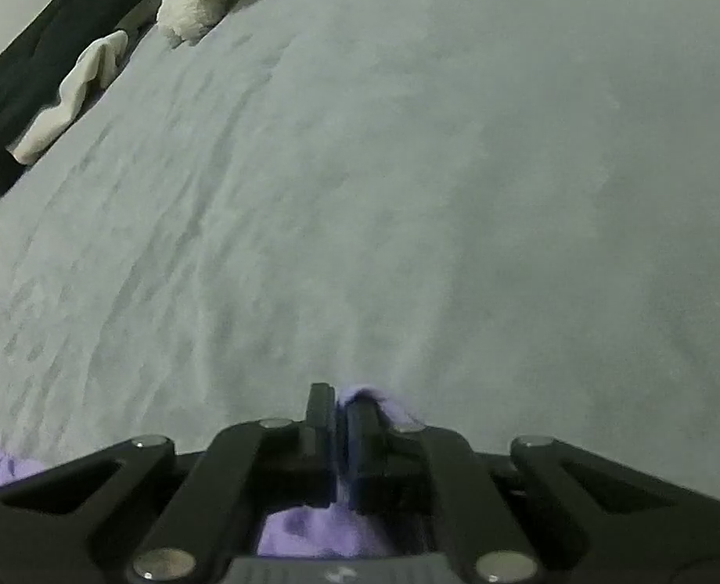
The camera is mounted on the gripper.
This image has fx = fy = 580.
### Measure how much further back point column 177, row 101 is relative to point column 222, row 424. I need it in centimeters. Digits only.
24.2

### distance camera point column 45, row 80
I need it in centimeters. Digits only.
74.7

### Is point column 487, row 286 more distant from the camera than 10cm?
Yes.

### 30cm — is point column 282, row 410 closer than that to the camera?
Yes.

